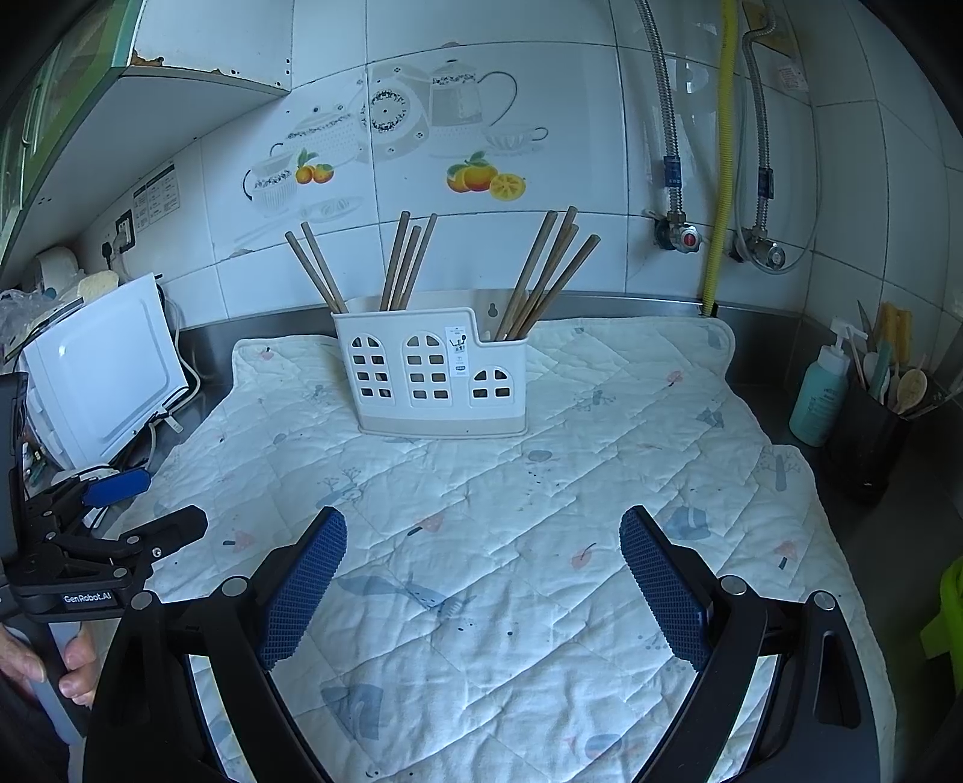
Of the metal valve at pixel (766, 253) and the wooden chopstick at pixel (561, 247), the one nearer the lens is the wooden chopstick.
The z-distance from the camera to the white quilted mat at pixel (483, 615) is 21.9 centimeters.
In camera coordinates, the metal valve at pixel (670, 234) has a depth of 36.4 centimeters.
